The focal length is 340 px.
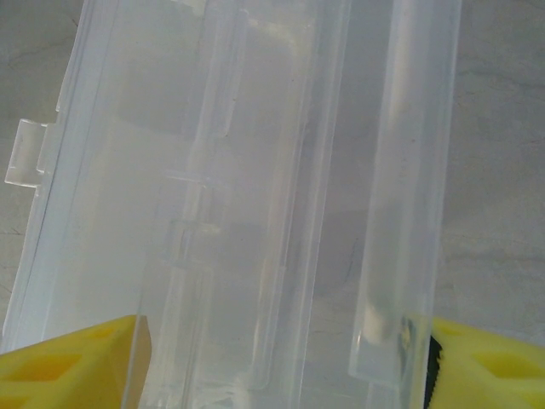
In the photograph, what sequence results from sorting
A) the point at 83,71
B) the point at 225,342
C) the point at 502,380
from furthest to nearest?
the point at 83,71
the point at 225,342
the point at 502,380

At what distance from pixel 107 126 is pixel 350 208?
0.223 meters

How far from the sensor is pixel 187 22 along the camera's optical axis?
304 millimetres

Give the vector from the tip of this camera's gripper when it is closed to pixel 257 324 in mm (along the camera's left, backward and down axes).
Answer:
(11, -182, 63)

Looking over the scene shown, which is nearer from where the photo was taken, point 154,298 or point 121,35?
point 154,298

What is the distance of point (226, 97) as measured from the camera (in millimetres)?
296

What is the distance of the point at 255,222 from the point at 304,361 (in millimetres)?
122

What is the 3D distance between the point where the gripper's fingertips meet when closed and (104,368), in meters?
0.043

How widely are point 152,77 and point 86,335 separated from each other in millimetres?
267

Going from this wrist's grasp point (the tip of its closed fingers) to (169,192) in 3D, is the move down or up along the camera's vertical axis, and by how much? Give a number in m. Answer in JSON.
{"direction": "up", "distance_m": 0.046}

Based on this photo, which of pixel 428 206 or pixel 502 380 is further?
pixel 428 206

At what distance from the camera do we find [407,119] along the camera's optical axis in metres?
0.302

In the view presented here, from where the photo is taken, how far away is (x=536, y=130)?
12.14 inches

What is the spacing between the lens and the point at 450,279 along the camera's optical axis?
0.289 meters

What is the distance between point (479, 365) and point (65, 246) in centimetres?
29.9

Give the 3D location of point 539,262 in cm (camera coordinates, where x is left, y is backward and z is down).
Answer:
(-24.1, -29.5, 5.0)

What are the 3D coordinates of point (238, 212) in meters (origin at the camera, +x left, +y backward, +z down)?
(0.026, -0.284, 0.006)

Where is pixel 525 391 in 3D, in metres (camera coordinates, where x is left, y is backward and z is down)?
(-0.044, -0.057, 0.032)

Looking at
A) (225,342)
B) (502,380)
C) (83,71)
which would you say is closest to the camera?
(502,380)

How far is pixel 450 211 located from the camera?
0.971 feet

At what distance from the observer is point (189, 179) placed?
286 millimetres

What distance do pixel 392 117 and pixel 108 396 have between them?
0.298 m

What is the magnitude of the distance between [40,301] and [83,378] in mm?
262

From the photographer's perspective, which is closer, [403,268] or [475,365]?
[475,365]

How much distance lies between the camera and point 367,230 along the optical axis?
0.288 metres

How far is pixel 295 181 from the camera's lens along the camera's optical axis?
0.951ft

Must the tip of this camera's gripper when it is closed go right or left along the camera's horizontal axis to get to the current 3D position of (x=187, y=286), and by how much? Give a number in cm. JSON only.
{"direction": "left", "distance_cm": 6.8}
